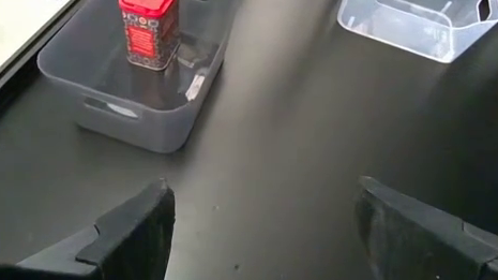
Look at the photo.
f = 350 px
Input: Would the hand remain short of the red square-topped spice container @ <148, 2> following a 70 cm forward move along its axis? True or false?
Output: false
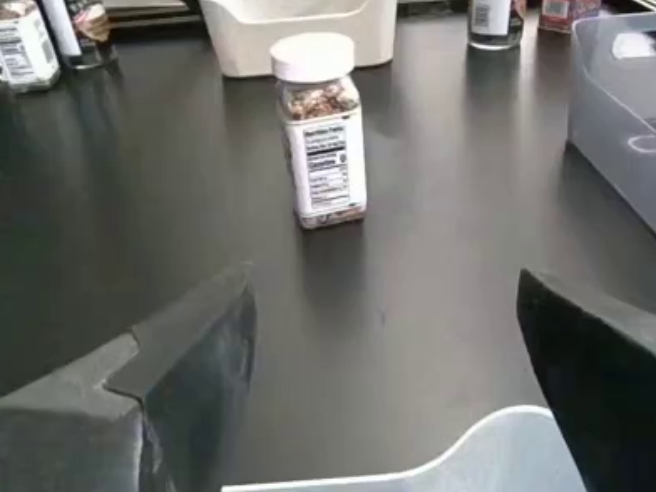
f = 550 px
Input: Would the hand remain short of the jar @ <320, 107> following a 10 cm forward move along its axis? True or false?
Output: true
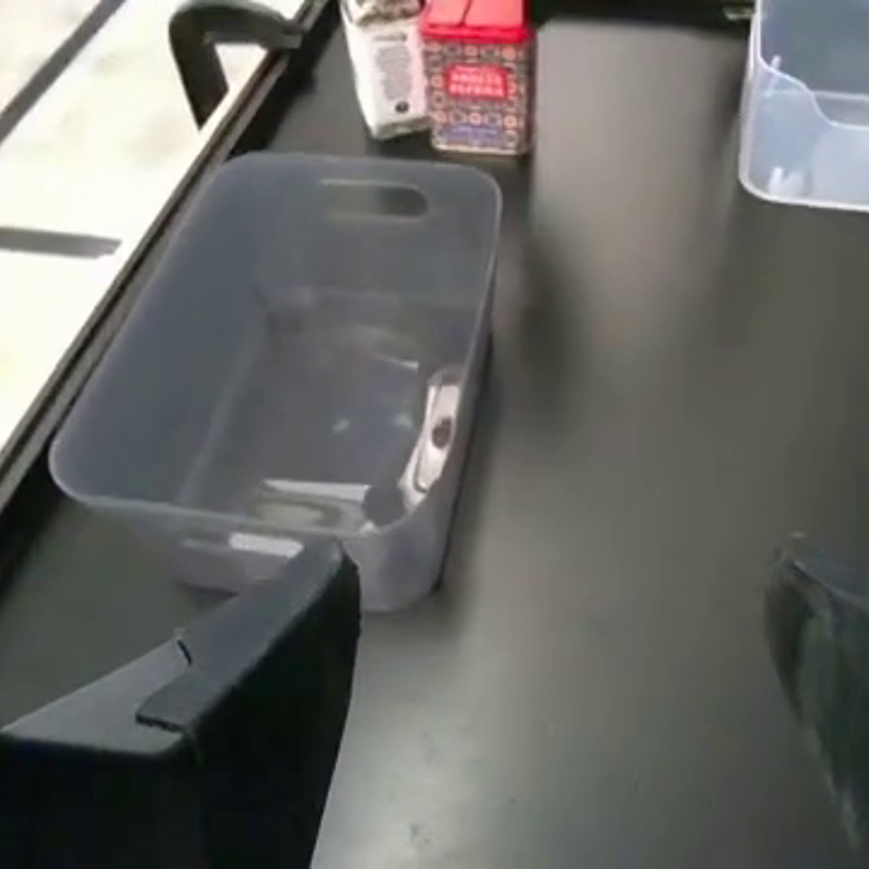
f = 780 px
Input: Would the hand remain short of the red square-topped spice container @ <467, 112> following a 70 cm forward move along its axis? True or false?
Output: false
